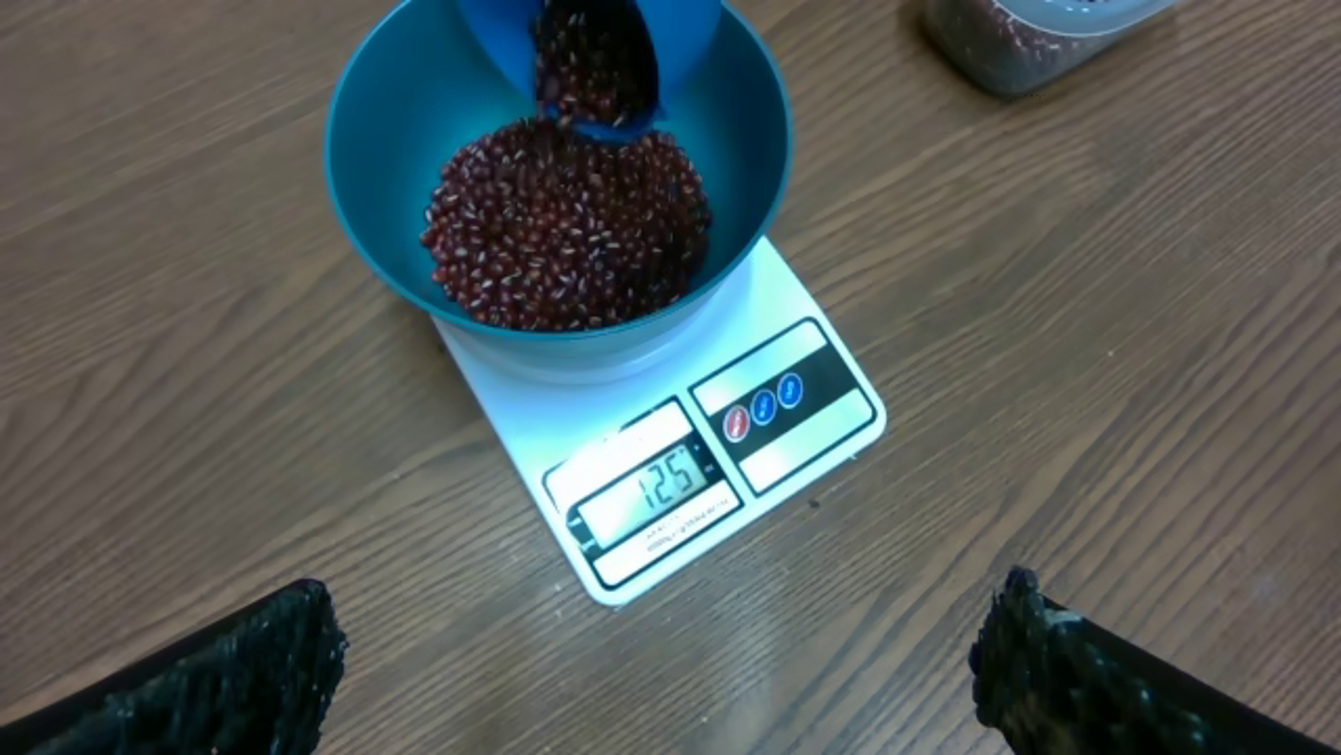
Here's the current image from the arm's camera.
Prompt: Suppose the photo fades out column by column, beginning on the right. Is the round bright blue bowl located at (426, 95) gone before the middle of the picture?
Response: No

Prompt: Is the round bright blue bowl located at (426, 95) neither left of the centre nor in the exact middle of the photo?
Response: No

